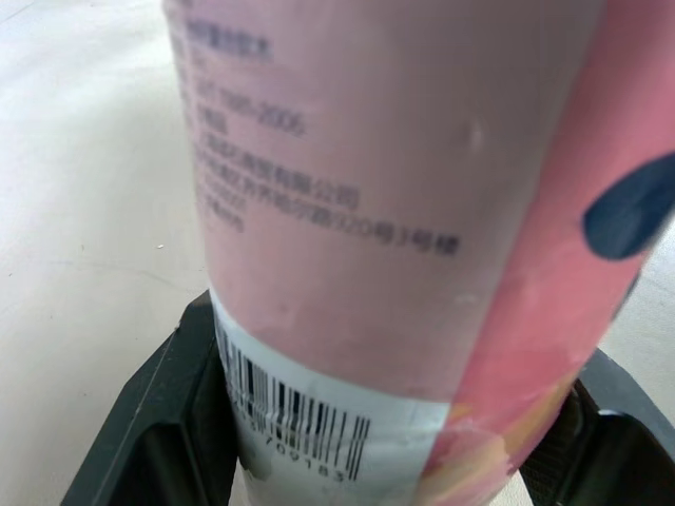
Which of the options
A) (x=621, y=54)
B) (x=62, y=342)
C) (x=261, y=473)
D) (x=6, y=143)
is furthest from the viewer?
(x=6, y=143)

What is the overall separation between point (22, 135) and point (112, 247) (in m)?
0.09

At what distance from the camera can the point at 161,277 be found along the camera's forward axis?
124 mm

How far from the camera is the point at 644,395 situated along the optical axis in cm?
6.1

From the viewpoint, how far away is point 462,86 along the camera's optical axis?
0.124 ft

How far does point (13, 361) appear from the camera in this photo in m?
0.10

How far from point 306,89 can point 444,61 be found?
0.042 feet

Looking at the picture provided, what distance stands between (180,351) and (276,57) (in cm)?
4.8

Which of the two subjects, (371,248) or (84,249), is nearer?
(371,248)

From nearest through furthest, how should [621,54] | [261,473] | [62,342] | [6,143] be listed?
[621,54]
[261,473]
[62,342]
[6,143]

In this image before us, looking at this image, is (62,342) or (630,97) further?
(62,342)

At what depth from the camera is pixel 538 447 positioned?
69 millimetres

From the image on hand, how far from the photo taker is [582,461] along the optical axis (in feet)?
0.20

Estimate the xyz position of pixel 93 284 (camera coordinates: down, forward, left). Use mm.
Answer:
(9, 123, 73)

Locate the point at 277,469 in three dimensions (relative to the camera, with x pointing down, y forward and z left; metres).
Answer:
(0.032, 0.061, 0.009)

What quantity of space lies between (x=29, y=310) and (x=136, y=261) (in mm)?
31

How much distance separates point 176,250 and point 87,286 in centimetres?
2.7

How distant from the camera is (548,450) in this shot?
0.07 metres

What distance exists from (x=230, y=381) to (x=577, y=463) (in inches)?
2.13

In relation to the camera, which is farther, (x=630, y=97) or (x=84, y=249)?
(x=84, y=249)

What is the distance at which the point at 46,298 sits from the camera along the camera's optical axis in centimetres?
11.9

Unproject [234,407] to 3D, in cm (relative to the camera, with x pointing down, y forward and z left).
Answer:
(2.4, 6.3, 1.6)

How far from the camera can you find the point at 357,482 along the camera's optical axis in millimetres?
56
